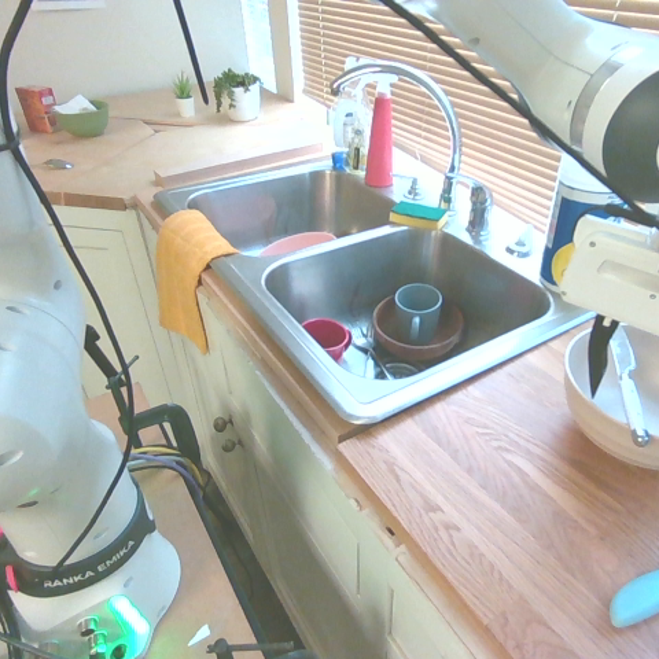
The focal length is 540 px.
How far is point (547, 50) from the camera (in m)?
0.397
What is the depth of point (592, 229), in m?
0.463
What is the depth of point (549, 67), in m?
0.400
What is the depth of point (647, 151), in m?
0.320
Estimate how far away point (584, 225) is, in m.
0.472
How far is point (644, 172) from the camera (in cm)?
32.8
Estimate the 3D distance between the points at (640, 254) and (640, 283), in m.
0.026
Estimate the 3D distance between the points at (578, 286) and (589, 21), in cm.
20.8
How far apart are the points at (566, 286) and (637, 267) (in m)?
0.062
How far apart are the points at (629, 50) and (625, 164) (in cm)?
7.4
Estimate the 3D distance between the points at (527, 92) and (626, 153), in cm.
12.4
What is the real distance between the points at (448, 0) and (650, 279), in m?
0.268
